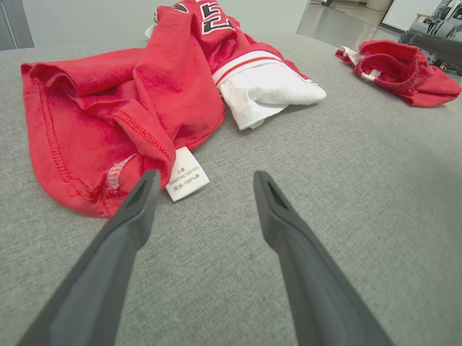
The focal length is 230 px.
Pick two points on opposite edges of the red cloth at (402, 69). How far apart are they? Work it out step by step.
Real span ≈ 17.3 cm
Edge pixels: (360, 46), (454, 99)
Span in pixels = √((454 - 360)² + (99 - 46)²) = 108 px
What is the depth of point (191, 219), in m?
0.14
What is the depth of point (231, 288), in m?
0.12
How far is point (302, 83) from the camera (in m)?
0.23
